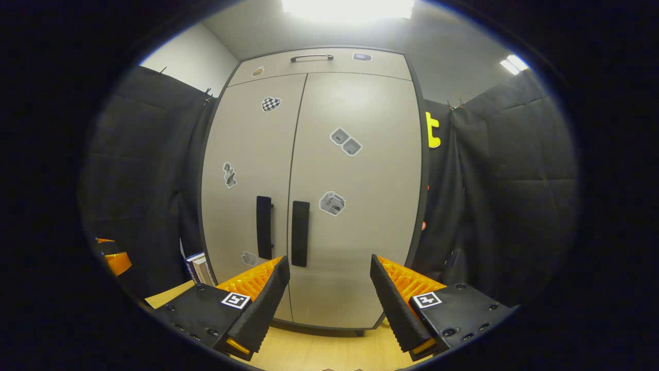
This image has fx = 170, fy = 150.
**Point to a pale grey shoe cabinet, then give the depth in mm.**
<309, 181>, 311mm

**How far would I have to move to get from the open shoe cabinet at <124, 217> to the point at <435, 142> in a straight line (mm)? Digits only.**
no open shoe cabinet in this image

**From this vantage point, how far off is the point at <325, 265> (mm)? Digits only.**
314

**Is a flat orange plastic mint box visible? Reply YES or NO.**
NO

